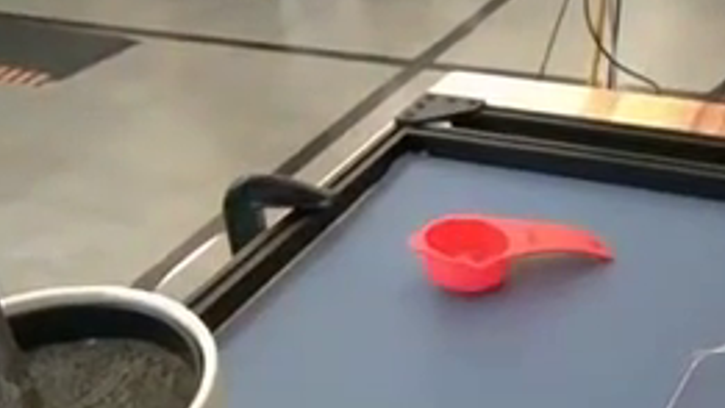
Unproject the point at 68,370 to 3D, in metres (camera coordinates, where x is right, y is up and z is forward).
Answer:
(-0.111, -0.065, 0.366)

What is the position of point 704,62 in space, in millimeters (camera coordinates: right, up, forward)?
(1174, 494, 3032)

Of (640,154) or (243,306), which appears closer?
(243,306)

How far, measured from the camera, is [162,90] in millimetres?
3350

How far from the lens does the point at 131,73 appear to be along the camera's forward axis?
3512 mm

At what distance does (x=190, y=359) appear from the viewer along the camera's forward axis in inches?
13.85

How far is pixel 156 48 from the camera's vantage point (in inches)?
146.77

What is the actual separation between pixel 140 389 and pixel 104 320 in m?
0.04

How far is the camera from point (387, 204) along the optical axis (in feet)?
2.29

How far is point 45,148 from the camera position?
3.02 m

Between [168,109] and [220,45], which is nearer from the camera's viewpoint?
[168,109]

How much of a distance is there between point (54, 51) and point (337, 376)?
138.48 inches

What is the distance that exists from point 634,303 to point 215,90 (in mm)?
2868

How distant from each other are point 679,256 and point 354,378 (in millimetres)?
239

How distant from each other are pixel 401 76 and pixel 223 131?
2.162 feet

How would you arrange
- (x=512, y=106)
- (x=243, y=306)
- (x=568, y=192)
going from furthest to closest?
(x=512, y=106) → (x=568, y=192) → (x=243, y=306)

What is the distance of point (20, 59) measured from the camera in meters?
3.76

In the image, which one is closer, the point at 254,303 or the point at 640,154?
the point at 254,303

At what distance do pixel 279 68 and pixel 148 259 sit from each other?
49.31 inches

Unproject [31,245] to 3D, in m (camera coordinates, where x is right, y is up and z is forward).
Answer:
(-0.824, -0.118, 2.484)

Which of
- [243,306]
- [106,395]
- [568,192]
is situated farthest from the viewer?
[568,192]

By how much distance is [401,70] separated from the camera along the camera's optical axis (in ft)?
10.75

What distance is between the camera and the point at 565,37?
343.7 centimetres
